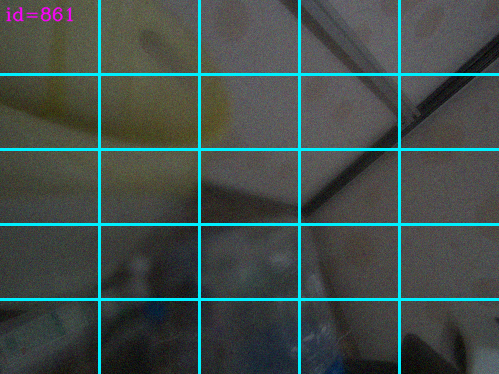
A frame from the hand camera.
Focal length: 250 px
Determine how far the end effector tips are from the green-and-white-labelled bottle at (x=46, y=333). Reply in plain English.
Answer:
The Euclidean distance from the gripper fingertips to the green-and-white-labelled bottle at (x=46, y=333) is 29.4 centimetres.
